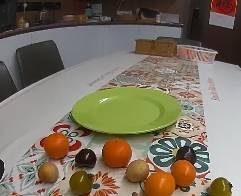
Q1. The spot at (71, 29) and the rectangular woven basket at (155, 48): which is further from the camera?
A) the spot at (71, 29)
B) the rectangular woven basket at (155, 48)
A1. A

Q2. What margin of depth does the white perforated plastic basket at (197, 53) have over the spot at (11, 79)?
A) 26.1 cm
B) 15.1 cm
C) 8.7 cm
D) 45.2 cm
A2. B

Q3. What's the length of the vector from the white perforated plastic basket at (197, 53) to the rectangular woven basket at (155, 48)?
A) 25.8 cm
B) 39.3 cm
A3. A

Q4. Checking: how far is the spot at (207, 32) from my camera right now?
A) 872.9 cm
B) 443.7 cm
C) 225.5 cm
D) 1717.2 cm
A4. C

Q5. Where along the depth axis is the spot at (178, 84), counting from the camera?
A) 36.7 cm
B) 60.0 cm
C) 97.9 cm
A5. B

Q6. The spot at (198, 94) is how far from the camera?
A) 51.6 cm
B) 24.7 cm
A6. A

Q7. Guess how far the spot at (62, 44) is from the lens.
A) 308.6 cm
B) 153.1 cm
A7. B

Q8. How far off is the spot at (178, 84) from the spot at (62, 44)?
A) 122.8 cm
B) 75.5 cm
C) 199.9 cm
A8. A

